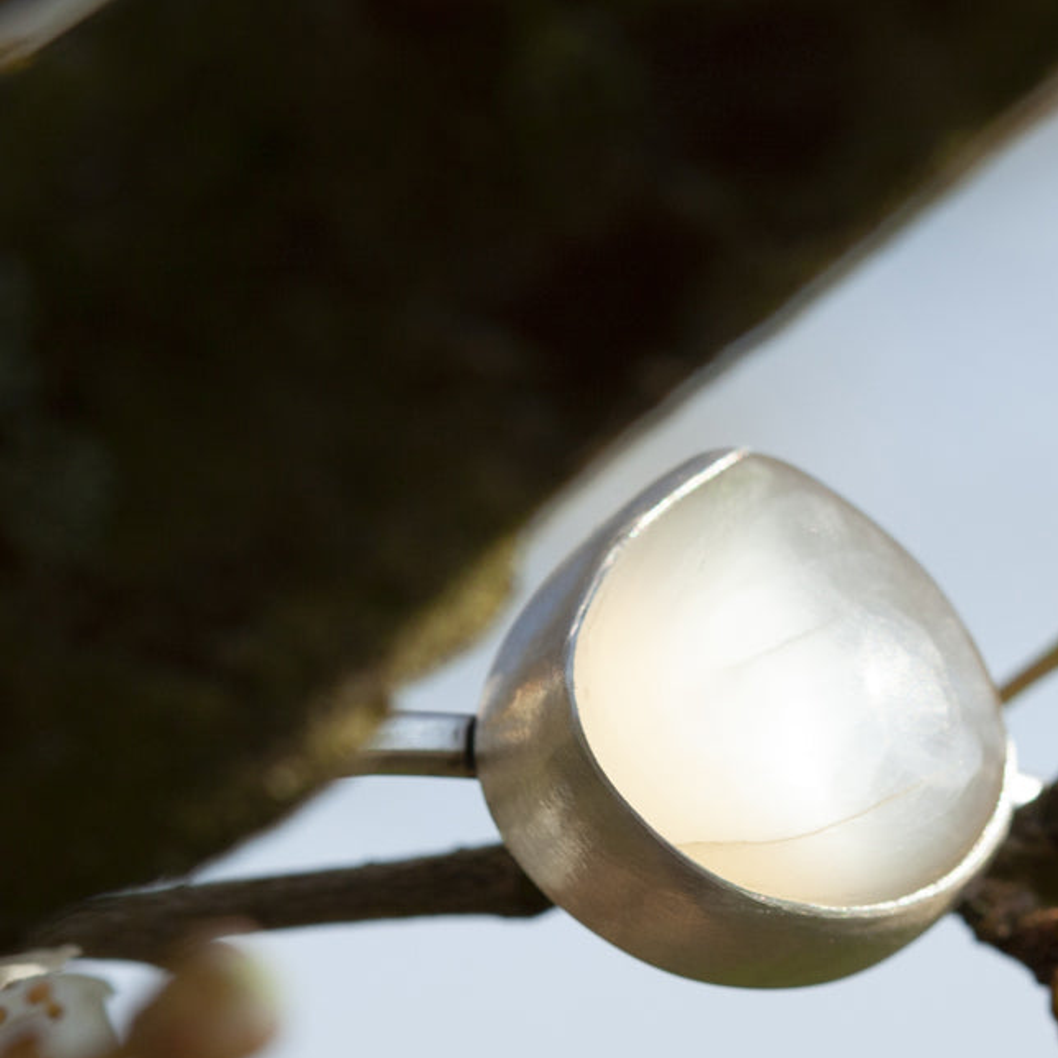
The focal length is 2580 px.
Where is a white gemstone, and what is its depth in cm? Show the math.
Position in the image: (789, 694)
Edge pixels: (641, 529), (947, 871)
Apparent size = √((947 − 641)² + (871 − 529)²) = 459 px
Actual size ≈ 1.3 cm
Depth = focal length × actual size / apparent size = 2580 × 1.3 / 459 = 7.3 cm
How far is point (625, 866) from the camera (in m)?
0.066
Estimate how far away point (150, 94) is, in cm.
6.2
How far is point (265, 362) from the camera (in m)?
0.061
